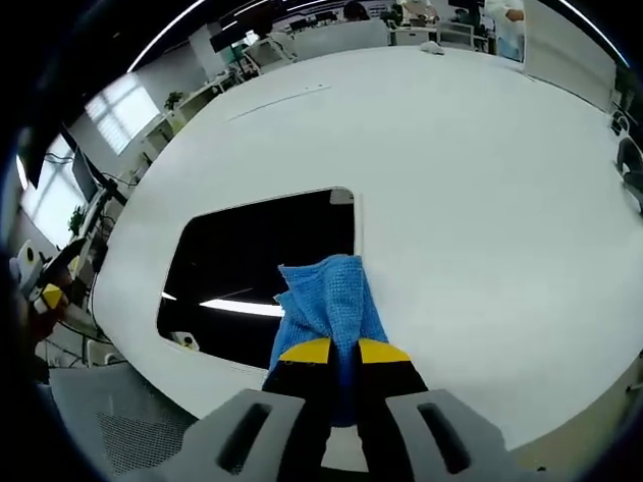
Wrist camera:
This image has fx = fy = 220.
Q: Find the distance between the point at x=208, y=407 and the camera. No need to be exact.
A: 12 cm
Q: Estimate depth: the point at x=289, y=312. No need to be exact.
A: 12 cm
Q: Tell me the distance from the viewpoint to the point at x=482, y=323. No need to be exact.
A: 11 cm
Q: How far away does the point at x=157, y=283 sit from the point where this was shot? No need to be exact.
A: 22 cm
